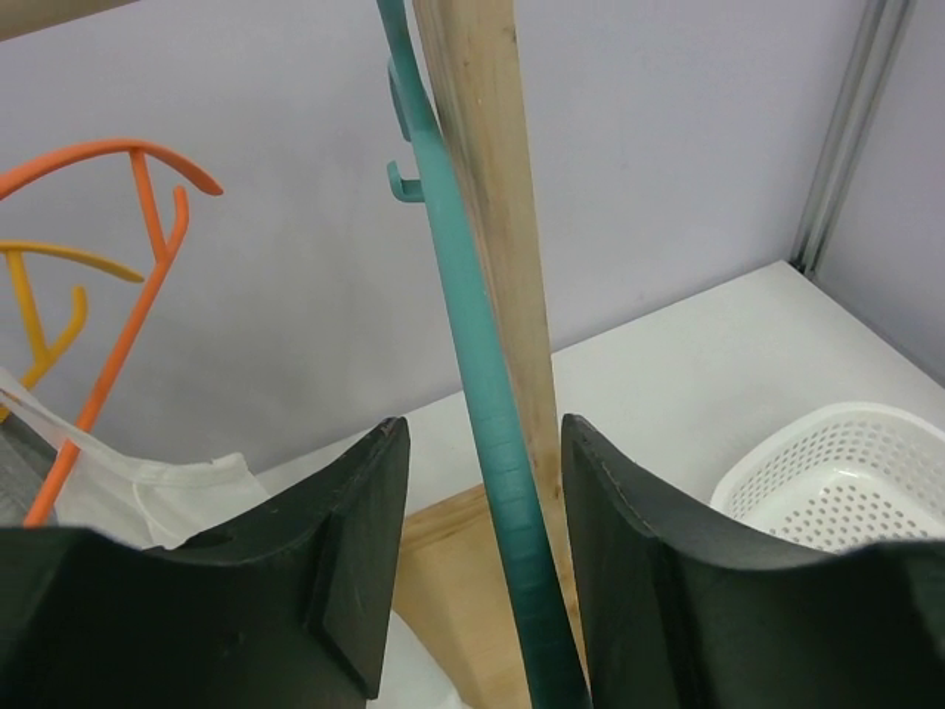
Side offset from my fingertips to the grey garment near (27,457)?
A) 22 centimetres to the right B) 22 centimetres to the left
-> B
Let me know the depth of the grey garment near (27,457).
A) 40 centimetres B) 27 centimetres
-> B
